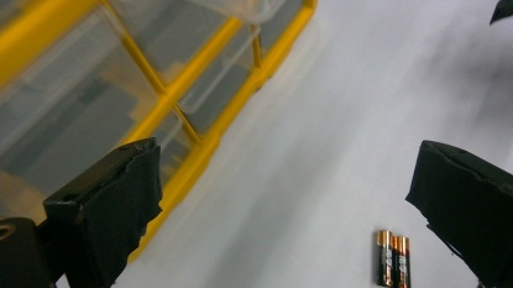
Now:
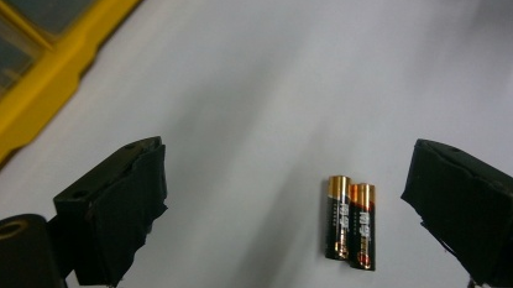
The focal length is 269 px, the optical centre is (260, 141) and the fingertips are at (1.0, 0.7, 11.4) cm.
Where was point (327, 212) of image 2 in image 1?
[377, 254]
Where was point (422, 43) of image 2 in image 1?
[440, 133]
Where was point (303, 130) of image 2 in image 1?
[358, 197]
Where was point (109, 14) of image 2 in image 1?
[229, 117]
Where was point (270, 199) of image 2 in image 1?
[337, 243]
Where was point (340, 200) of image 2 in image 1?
[385, 247]
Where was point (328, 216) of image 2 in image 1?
[377, 257]
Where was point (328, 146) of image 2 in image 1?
[375, 209]
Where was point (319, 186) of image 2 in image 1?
[370, 236]
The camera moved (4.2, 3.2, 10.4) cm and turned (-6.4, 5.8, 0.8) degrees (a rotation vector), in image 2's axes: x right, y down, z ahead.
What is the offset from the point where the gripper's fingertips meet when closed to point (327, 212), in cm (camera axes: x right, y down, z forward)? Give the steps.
In image 1: (377, 254)
Lens distortion: small
Corrected for the turn = (377, 254) rotated by (6.4, -5.8, -0.8) degrees = (343, 215)
Parallax in x = 343 - 327 = 16 px
Pixels from centre = 343 - 260 = 83 px
Depth = (focal length × move right - pixels from centre × move ahead) / parallax = (269 × 4.2 - 83 × 10.4) / 16 = (1129.8 - 863.2) / 16 = 266.6 / 16 = 16.7 cm
Right of the camera = (x - centre x) × depth / focal length = (327 - 260) × 16.7 / 269 = 4.2 cm
Down from the camera = (y - centre y) × depth / focal length = (212 - 141) × 16.7 / 269 = 4.4 cm
Offset = (right, down, depth) - fingertips = (4.2, 4.4, 16.7) - (1.0, 0.7, 11.4) = (3.2, 3.7, 5.3) cm
Between the fingers? no
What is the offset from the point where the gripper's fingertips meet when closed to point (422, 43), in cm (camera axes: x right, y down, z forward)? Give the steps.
In image 1: (440, 133)
Lens distortion: small
Corrected for the turn = (440, 133) rotated by (6.4, -5.8, -0.8) degrees = (404, 102)
Parallax in y = 102 - 43 = 59 px
Pixels from centre = 102 - 141 = -39 px
Depth = (focal length × move down - pixels from centre × move ahead) / parallax = (269 × 3.2 - (-39) × 10.4) / 59 = (860.8 - (-405.6)) / 59 = 1266.4 / 59 = 21.5 cm
Right of the camera = (x - centre x) × depth / focal length = (422 - 260) × 21.5 / 269 = 12.9 cm
Down from the camera = (y - centre y) × depth / focal length = (43 - 141) × 21.5 / 269 = -7.8 cm
Offset = (right, down, depth) - fingertips = (12.9, -7.8, 21.5) - (1.0, 0.7, 11.4) = (11.9, -8.5, 10.1) cm
Between the fingers? no
